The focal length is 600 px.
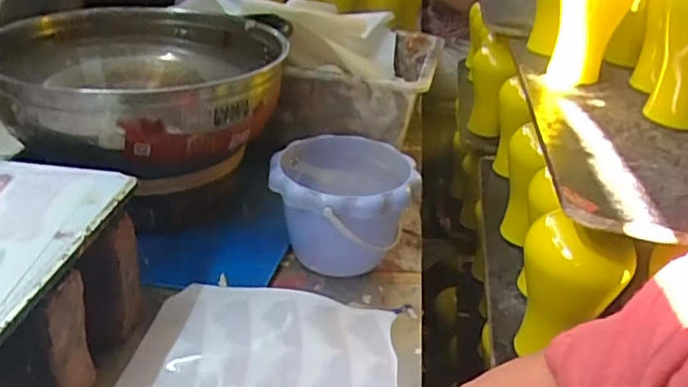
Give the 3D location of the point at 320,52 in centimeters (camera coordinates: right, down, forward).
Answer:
(-3.5, -21.0, 90.3)

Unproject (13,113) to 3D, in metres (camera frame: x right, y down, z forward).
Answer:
(-0.313, -0.076, 0.571)

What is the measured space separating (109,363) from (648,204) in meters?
0.494

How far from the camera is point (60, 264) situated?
434mm

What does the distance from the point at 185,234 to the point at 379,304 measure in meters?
0.242

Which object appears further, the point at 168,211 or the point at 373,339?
the point at 168,211

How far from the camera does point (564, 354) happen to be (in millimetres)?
350

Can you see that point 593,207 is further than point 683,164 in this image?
No

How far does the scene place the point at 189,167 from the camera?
655 mm

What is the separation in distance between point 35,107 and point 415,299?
418mm

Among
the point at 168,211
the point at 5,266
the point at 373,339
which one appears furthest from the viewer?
the point at 168,211

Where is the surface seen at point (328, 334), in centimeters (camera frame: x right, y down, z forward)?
(-1.5, 13.4, 57.6)

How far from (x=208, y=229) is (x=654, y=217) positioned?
471mm

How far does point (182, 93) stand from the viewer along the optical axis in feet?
1.868

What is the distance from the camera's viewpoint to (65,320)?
1.444ft

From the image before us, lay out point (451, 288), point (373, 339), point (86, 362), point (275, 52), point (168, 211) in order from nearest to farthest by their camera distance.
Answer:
point (86, 362) → point (373, 339) → point (168, 211) → point (275, 52) → point (451, 288)

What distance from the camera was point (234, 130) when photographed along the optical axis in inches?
25.01

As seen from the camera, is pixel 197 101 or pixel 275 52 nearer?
pixel 197 101

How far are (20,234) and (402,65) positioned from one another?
0.807 m

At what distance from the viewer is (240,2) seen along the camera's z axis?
0.806 meters

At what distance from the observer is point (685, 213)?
1.708ft

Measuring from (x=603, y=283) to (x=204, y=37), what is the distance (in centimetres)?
61.4

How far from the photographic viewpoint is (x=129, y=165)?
0.602 metres
